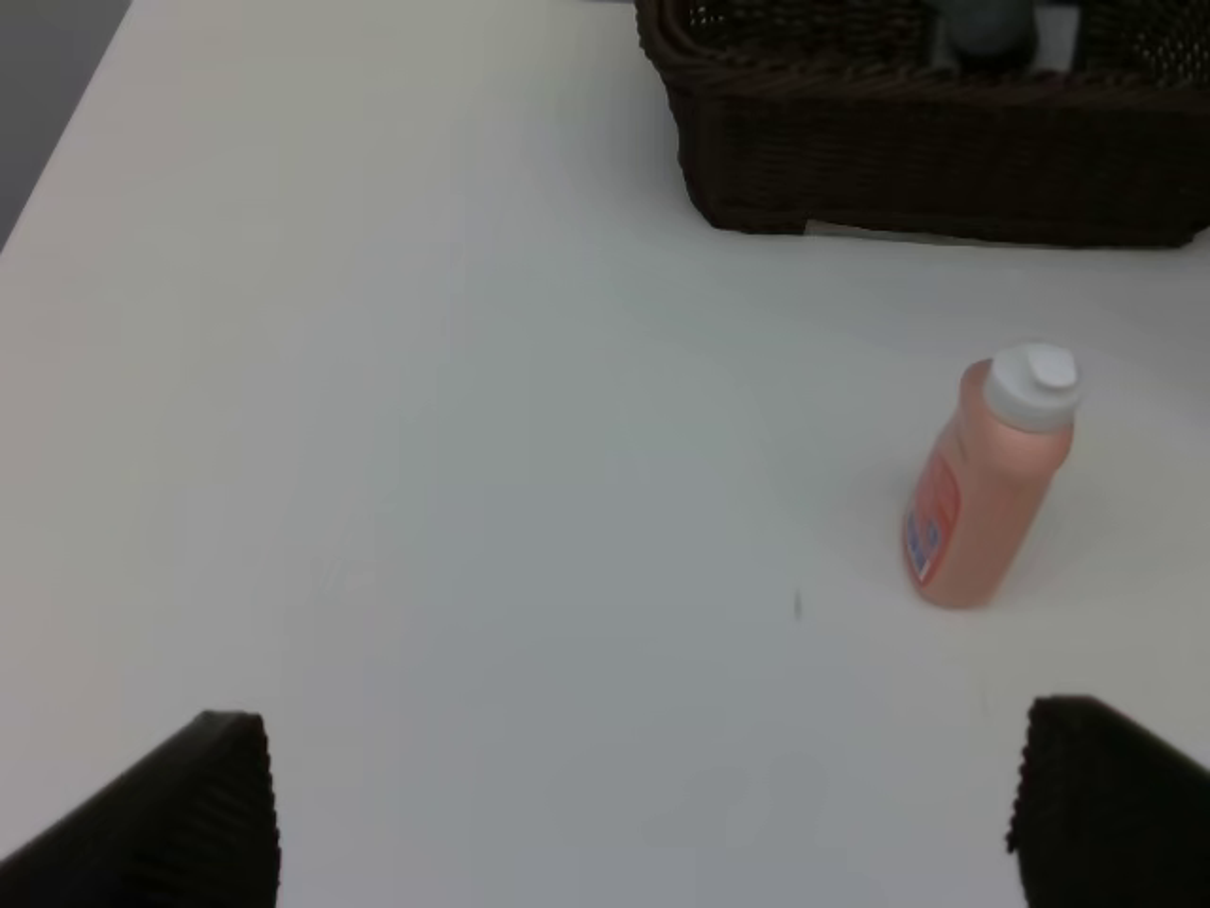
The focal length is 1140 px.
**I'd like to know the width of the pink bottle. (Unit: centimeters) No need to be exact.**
4 cm

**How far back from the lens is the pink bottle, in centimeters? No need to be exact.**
35 cm

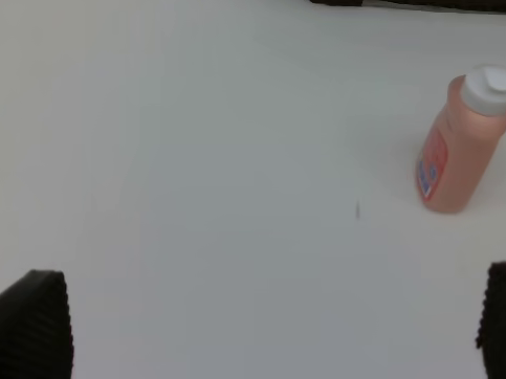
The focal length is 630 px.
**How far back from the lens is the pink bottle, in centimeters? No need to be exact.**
35 cm

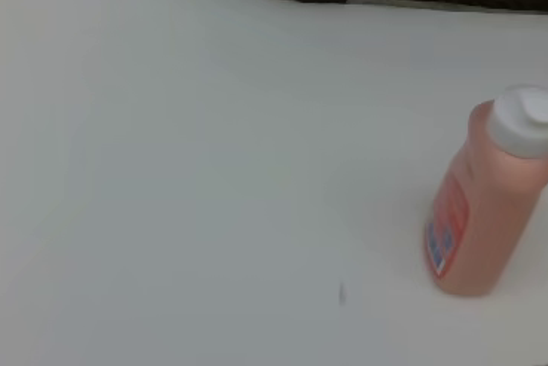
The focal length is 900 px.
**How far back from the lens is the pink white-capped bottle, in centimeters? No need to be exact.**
35 cm

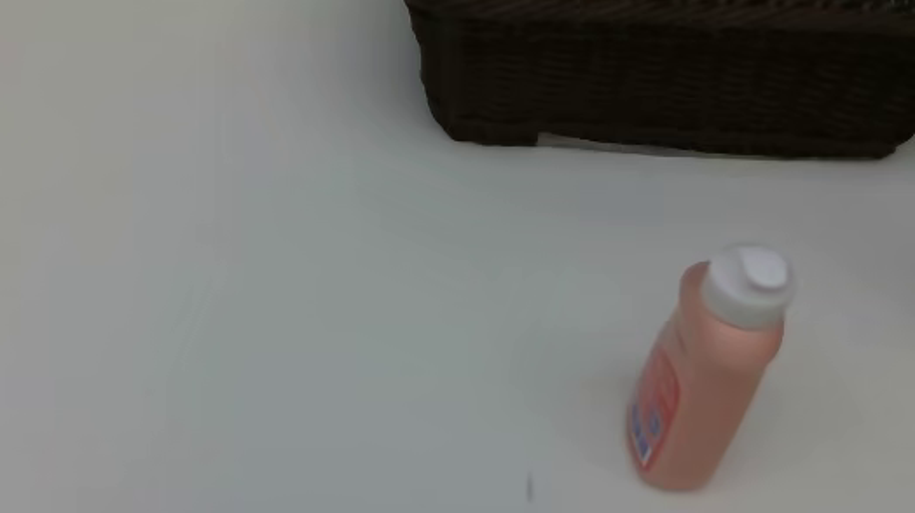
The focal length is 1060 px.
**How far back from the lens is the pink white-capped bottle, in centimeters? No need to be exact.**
35 cm

